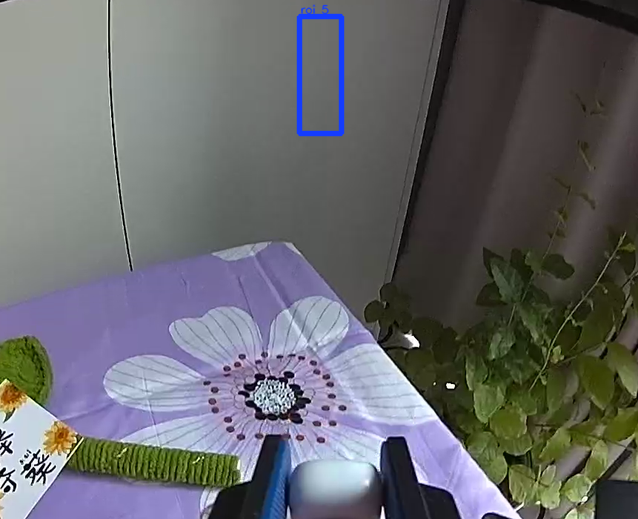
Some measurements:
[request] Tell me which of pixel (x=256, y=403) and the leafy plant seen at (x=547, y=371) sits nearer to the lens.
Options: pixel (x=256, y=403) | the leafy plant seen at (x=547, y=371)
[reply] pixel (x=256, y=403)
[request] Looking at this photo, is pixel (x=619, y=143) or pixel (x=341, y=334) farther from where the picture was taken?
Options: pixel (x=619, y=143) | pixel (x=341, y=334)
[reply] pixel (x=619, y=143)
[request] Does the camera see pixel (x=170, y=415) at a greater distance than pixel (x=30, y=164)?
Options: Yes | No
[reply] No
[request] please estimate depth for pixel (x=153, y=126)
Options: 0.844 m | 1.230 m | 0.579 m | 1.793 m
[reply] 0.579 m
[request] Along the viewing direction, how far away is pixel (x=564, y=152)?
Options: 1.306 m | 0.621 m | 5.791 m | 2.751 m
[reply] 0.621 m
